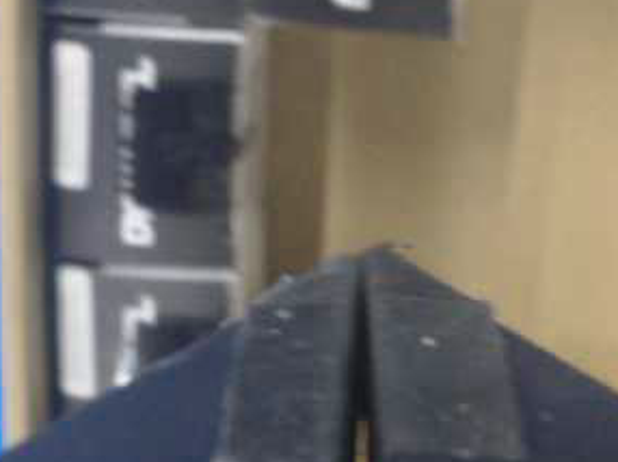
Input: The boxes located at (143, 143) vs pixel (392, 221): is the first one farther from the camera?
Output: No
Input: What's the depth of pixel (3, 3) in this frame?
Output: The camera is 31.4 centimeters from pixel (3, 3).
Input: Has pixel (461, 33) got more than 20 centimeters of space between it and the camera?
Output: Yes
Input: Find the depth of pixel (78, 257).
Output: Roughly 35.1 centimeters from the viewpoint.
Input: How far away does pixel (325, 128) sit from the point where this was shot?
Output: About 38.9 centimeters.
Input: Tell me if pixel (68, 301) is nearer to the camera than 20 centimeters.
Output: No
